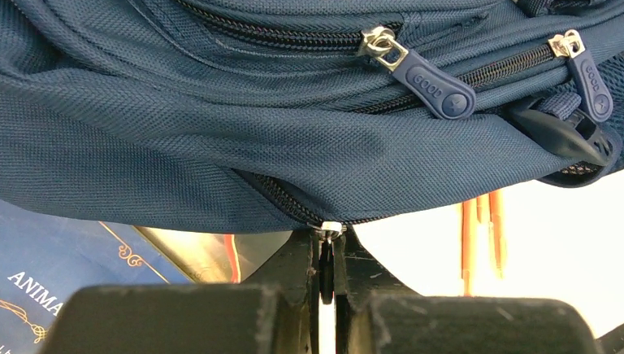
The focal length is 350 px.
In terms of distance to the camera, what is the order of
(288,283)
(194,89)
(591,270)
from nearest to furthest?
(288,283) < (194,89) < (591,270)

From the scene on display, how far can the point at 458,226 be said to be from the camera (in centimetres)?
31.3

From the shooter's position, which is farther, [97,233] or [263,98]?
[97,233]

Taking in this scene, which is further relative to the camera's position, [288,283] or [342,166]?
[342,166]

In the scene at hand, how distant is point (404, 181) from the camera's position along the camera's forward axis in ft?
0.34

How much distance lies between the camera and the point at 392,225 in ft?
0.94

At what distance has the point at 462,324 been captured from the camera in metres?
0.03

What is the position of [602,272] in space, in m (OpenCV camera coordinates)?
(0.336, 0.110, 0.387)

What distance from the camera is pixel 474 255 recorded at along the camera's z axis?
313mm

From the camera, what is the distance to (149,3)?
92 millimetres

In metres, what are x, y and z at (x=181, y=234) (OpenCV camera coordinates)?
(-0.071, 0.032, 0.195)

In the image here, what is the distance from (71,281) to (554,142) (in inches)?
8.43

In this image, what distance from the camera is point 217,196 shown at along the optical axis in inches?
4.41

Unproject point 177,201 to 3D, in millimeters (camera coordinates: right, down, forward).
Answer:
(-42, 8, 111)

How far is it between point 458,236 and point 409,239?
5.6 cm

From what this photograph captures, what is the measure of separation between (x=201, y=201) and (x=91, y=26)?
0.181ft

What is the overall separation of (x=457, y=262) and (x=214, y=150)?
0.879 ft

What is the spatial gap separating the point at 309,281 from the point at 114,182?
6.7 cm

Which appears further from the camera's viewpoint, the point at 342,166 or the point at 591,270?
the point at 591,270

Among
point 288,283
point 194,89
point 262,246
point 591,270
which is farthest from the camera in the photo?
point 591,270

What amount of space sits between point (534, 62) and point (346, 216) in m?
0.09

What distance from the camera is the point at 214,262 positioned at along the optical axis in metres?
0.20

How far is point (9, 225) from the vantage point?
6.45 inches
